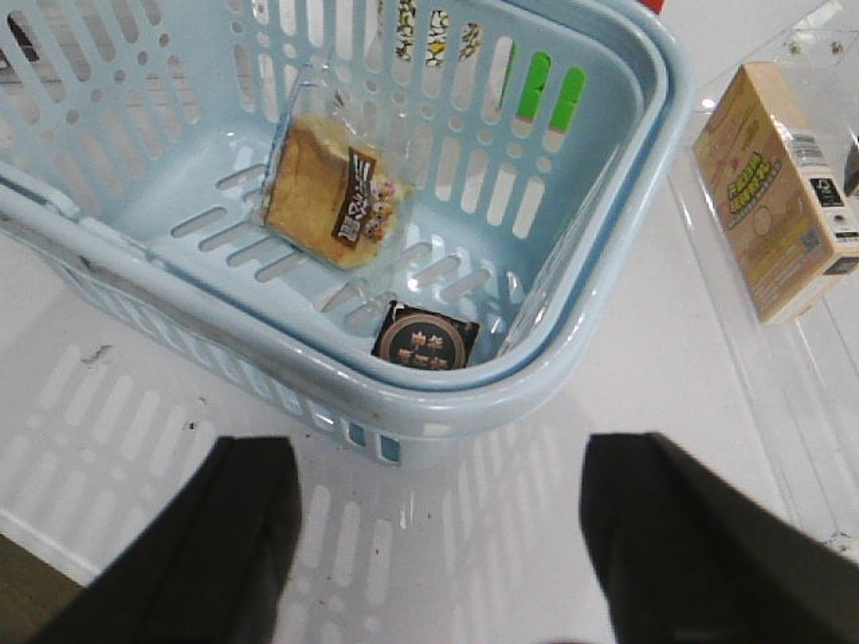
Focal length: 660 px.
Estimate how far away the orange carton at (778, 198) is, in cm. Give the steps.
Real span ≈ 15.8 cm
Edge pixels: (730, 83), (820, 297)
Span in the image = √((820 − 730)² + (297 − 83)²) = 232 px
Depth = focal length × real span ÷ span in the image = 660 × 15.8 ÷ 232 = 44.9 cm
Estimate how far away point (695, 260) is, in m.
0.47
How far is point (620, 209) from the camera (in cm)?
24.5
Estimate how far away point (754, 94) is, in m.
0.43
